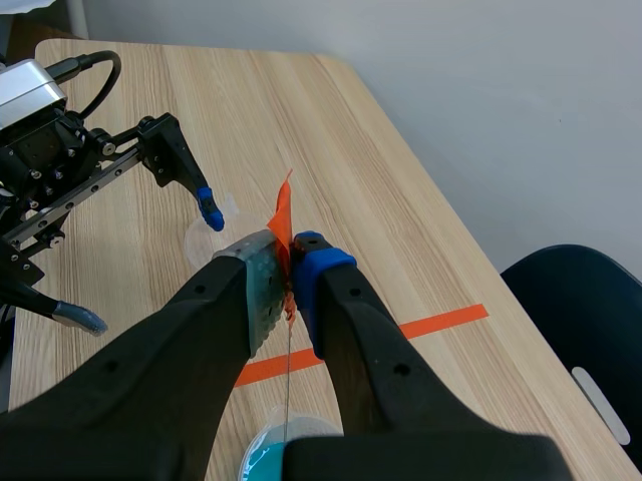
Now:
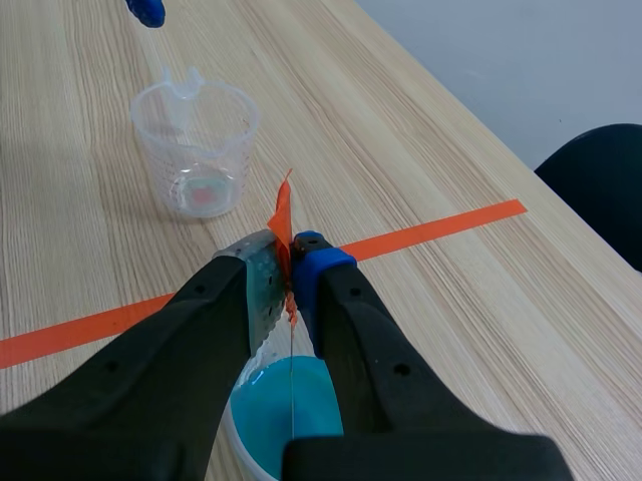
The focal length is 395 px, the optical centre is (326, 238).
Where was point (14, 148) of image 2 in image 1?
[87, 241]
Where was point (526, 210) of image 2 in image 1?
[487, 315]
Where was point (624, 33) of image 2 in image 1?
[604, 140]
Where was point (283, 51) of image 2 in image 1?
[302, 148]
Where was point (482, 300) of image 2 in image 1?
hidden
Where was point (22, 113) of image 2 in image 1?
[93, 208]
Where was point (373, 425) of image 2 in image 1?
on the gripper
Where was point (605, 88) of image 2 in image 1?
[588, 181]
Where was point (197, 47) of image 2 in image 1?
[231, 144]
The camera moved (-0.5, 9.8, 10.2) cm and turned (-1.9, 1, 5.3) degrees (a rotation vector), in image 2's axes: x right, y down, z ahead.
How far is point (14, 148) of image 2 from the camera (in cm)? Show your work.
Match in image 1: (87, 241)
Lens distortion: too large to triangulate
Depth by eye ≈ 35.4 cm
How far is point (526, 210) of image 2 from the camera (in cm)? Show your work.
Match in image 1: (487, 315)
Lens distortion: small
Without the rotation = (487, 315) rotated by (1.9, -1, -5.3) degrees = (484, 286)
Shift in y = 286 - 210 = 76 px
Pixels from centre = 286 - 238 = 48 px
Depth = (focal length × move down - pixels from centre × move ahead) / shift = (395 × 9.8 - 48 × 10.2) / 76 = (3871 - 489.6) / 76 = 3381.4 / 76 = 44.5 cm
